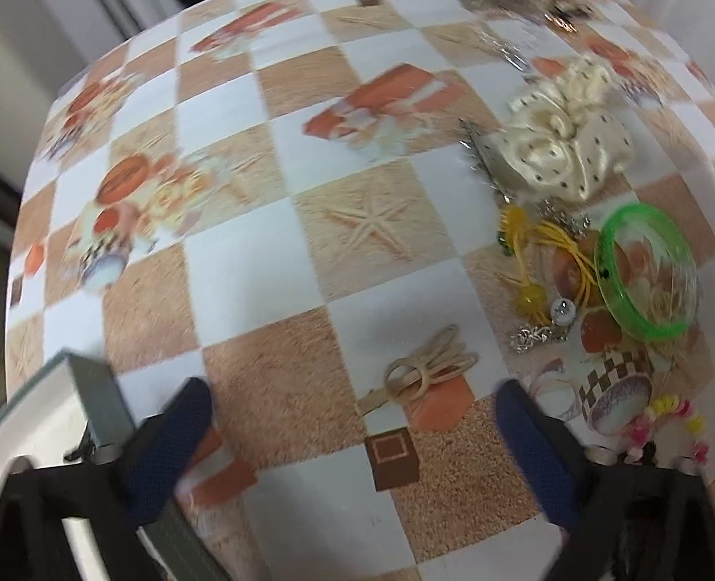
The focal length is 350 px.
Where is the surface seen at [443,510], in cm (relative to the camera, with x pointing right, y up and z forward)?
(3.7, -9.4, 12.7)

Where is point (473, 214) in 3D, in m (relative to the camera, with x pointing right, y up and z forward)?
(0.058, 0.038, 0.167)

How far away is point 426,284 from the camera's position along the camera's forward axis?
0.520ft

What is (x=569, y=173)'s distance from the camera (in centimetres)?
13.9

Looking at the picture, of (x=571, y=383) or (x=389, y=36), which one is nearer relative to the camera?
(x=571, y=383)

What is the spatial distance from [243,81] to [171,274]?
5.98 inches

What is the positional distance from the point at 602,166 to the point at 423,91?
0.393 ft

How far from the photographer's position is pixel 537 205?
16.3cm

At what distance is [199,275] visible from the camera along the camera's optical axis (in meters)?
0.172

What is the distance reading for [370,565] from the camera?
0.397 feet

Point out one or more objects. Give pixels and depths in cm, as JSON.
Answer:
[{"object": "checkered tablecloth", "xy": [257, 290], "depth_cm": 16.6}]

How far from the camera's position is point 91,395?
128 millimetres

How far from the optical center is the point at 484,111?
18.8 cm

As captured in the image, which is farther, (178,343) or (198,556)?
(178,343)

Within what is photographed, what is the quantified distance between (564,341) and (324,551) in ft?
0.476

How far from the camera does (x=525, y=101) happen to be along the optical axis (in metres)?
0.169

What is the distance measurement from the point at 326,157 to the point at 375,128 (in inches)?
1.37

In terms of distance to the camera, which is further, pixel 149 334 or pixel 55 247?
pixel 55 247
